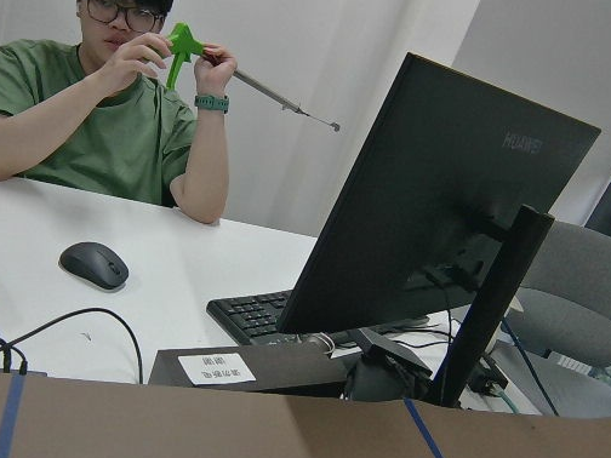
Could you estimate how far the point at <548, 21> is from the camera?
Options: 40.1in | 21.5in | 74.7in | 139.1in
74.7in
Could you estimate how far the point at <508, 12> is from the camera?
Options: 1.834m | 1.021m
1.834m
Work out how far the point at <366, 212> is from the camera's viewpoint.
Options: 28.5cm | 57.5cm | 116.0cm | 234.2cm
57.5cm
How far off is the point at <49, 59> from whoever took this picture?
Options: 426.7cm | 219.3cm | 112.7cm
112.7cm
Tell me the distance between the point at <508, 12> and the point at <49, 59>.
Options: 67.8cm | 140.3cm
140.3cm
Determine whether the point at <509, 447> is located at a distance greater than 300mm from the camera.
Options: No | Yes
Yes
